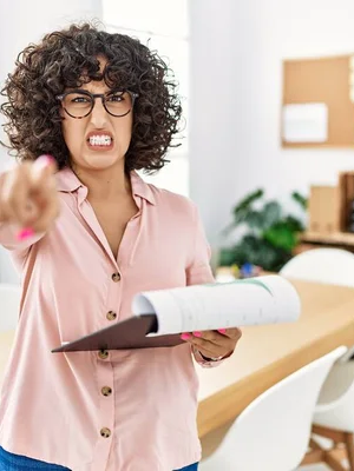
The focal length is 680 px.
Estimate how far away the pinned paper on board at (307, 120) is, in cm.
427.3
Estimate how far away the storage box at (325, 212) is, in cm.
397.2
